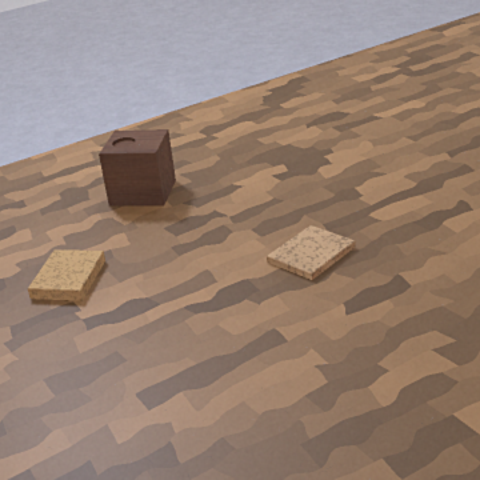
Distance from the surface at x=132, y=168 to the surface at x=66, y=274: 0.163 m
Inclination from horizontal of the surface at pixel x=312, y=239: 0 degrees
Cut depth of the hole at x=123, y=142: 0.004 m
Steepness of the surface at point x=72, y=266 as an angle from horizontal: 0 degrees
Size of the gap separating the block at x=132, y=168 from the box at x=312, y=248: 0.171 m
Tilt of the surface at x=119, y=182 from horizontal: 90 degrees
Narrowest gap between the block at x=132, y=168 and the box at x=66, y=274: 0.113 m
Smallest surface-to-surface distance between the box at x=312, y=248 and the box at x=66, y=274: 0.164 m
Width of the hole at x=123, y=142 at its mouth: 0.026 m
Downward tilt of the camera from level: 31 degrees
